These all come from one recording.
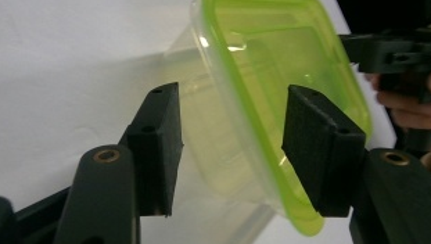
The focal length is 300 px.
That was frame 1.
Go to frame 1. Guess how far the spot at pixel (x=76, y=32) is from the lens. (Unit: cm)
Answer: 12.6 centimeters.
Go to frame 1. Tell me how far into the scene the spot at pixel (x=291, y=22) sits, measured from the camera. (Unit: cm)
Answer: 19.2 centimeters.
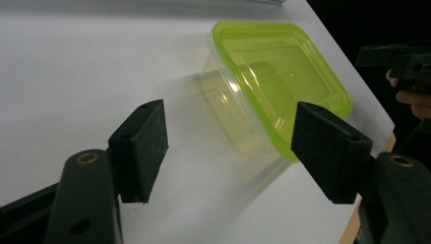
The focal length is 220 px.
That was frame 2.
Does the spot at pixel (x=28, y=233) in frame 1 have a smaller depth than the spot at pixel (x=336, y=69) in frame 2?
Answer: Yes.
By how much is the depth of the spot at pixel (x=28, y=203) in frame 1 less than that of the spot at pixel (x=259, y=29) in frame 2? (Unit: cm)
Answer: 10.4 centimeters.
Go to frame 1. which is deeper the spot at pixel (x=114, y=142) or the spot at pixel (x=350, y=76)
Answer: The spot at pixel (x=350, y=76).
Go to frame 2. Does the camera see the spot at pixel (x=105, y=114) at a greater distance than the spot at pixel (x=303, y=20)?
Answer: No.
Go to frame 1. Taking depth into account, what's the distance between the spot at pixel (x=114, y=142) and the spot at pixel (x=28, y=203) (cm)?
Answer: 3.8 centimeters.
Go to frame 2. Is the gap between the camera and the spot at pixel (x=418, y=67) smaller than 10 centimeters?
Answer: No.
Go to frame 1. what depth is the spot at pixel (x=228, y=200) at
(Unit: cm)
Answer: 16.3 centimeters.
